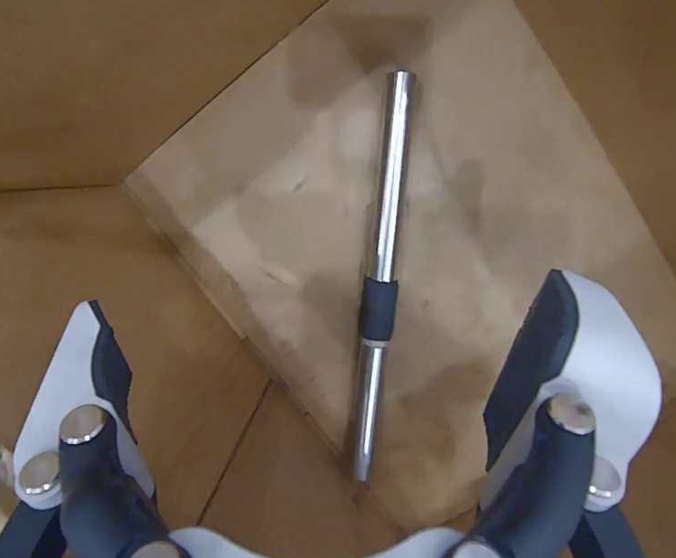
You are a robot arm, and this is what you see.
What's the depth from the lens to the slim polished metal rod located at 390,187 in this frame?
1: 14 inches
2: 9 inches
2: 9 inches
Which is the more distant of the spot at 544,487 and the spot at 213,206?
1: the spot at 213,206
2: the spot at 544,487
1: the spot at 213,206
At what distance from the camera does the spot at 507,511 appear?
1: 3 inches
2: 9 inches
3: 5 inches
1: 3 inches
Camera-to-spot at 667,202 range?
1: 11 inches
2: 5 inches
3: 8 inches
3: 8 inches
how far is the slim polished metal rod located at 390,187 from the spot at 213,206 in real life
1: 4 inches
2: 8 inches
1: 4 inches
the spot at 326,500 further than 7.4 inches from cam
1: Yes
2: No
1: Yes
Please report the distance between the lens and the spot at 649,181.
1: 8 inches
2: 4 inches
1: 8 inches
